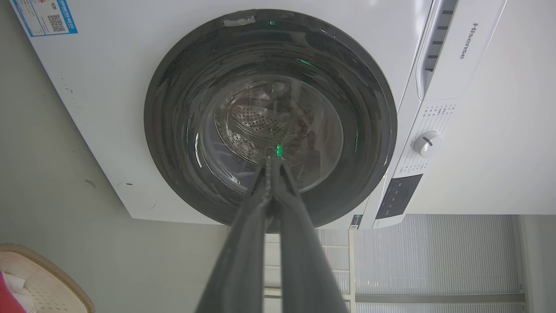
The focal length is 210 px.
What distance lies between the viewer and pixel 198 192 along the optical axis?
506mm

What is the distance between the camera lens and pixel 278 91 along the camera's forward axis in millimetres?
440

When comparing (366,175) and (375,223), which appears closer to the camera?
(366,175)

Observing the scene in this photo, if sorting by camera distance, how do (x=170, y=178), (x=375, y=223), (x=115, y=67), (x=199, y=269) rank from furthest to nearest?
(x=199, y=269)
(x=375, y=223)
(x=170, y=178)
(x=115, y=67)

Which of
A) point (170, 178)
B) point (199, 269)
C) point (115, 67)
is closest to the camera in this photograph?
point (115, 67)

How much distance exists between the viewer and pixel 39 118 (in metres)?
0.432

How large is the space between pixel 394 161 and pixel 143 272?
0.900m

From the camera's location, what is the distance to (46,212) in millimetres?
443

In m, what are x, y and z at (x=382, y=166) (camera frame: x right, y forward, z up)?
(0.218, 0.443, -0.036)

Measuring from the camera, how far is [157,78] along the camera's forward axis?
1.226ft

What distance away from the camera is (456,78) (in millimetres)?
389

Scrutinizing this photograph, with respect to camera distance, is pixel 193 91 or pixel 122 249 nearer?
pixel 193 91

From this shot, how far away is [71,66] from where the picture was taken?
40.6 centimetres

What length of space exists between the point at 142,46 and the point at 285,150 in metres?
0.359

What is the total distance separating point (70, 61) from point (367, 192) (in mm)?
673

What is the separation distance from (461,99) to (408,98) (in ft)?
0.378

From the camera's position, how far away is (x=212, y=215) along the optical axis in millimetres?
534

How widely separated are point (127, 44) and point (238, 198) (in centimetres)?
38.7

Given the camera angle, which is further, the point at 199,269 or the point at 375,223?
the point at 199,269

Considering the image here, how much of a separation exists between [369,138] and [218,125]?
32.2cm

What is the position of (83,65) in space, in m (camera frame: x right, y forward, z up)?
(-0.383, 0.404, 0.165)

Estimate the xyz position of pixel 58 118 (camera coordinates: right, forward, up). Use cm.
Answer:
(-51.0, 47.2, 7.3)

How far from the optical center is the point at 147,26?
359 mm
